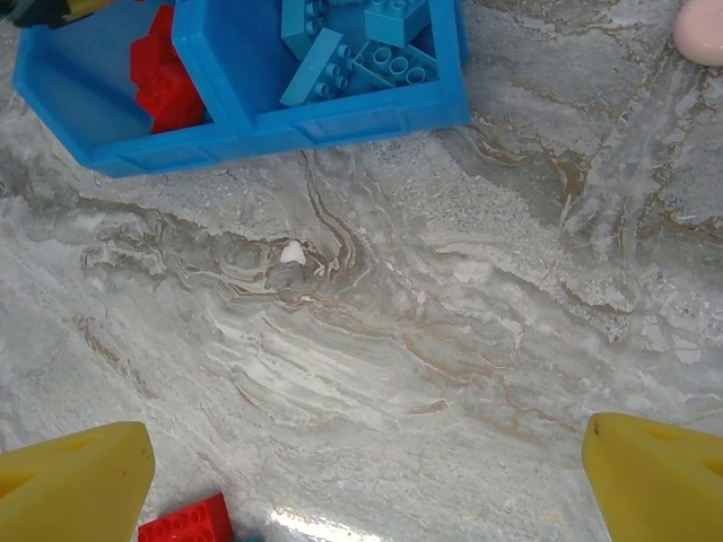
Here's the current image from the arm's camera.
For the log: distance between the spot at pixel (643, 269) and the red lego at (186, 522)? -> The distance separating the spot at pixel (643, 269) and the red lego at (186, 522) is roughly 13.4 inches.
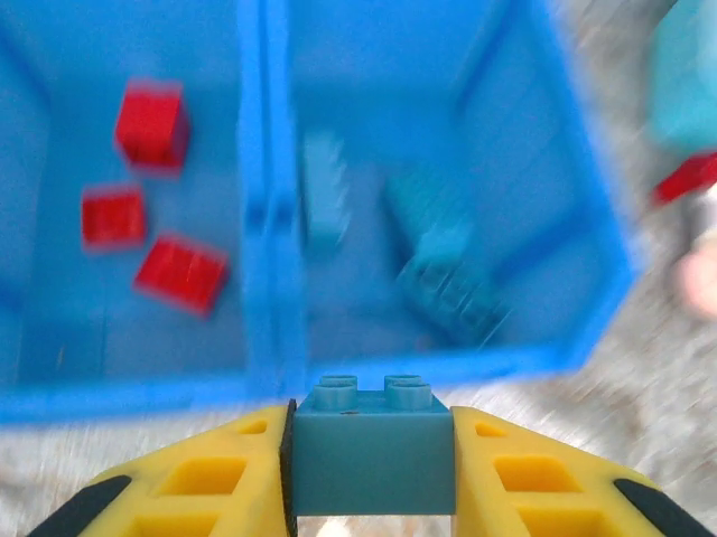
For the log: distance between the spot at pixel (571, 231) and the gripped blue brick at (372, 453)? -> The distance separating the spot at pixel (571, 231) and the gripped blue brick at (372, 453) is roughly 6.8 inches.
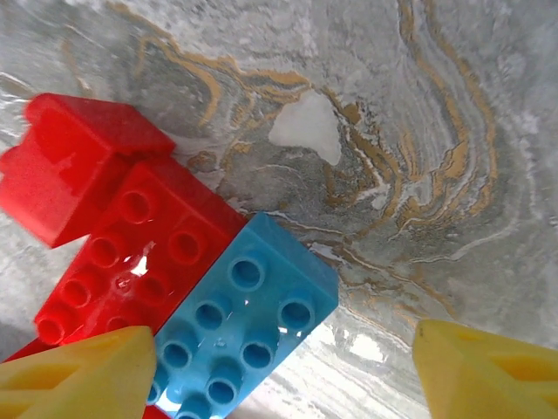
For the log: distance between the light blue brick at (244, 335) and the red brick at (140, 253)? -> The distance separating the light blue brick at (244, 335) and the red brick at (140, 253) is roughly 1.4 inches.
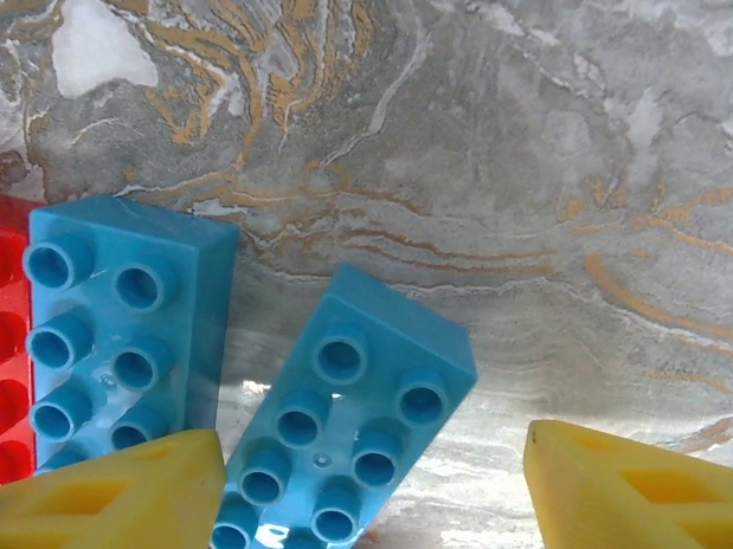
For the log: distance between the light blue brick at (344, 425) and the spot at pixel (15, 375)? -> The distance separating the light blue brick at (344, 425) and the spot at pixel (15, 375) is roughly 2.8 inches.
